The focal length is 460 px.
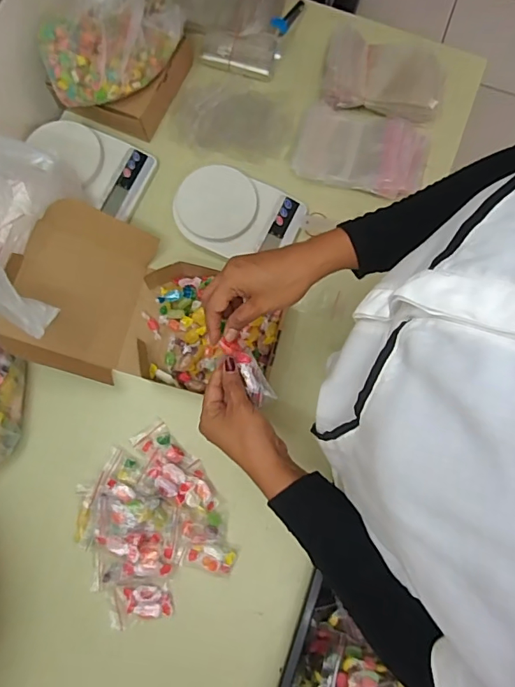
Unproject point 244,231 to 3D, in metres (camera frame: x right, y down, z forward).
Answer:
(-0.019, -0.160, 0.660)

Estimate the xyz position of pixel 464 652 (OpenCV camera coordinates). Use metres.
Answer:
(0.106, 0.158, 0.236)

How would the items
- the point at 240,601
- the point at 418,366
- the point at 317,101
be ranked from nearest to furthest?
the point at 418,366, the point at 240,601, the point at 317,101

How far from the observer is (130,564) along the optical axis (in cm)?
56.9

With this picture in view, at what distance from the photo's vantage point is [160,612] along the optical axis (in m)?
0.575

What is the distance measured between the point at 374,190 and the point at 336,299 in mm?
176

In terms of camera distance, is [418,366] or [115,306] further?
[115,306]

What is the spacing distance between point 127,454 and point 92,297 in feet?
0.714

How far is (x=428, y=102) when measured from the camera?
69.8cm

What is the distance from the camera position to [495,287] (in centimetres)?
25.0

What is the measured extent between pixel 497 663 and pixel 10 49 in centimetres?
83.6

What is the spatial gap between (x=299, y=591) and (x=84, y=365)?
40.9 cm

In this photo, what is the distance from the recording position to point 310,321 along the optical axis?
26.25 inches

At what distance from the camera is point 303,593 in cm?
59.8

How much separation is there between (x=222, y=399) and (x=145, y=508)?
20.7 cm

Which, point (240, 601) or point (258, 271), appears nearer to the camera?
point (258, 271)

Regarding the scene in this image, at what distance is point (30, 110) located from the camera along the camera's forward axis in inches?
26.90

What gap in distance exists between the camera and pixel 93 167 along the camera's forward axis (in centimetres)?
68.3

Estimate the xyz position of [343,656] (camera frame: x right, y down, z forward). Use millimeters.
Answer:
(116, 421, 619)

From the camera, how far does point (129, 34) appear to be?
0.626 m

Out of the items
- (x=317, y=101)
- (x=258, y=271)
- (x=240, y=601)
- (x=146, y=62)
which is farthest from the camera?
(x=317, y=101)

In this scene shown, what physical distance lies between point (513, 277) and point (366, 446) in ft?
0.458

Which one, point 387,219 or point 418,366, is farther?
point 387,219
